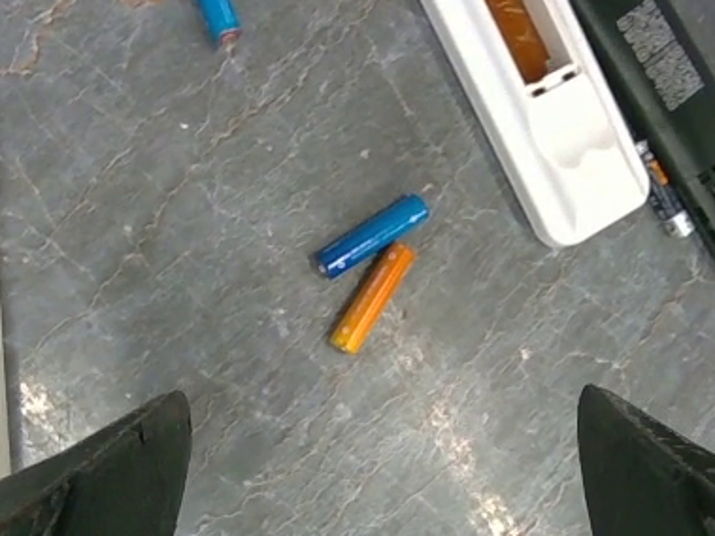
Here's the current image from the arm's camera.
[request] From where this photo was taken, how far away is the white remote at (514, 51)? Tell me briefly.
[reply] The depth is 26.7 cm.
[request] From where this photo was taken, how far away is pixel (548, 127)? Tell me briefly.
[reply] The depth is 26.4 cm.
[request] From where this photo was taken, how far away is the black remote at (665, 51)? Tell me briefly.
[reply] The depth is 28.2 cm.
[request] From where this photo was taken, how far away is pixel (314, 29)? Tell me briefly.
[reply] The depth is 26.7 cm.
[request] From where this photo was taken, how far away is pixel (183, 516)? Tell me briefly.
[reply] The depth is 24.8 cm.
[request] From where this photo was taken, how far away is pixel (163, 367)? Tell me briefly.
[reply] The depth is 24.9 cm.
